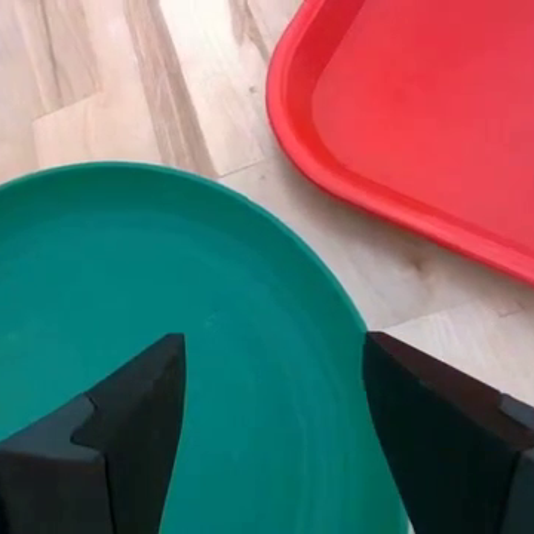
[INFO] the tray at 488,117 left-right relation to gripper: right
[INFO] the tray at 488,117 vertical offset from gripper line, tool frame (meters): 0.044 up
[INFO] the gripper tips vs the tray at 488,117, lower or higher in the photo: lower
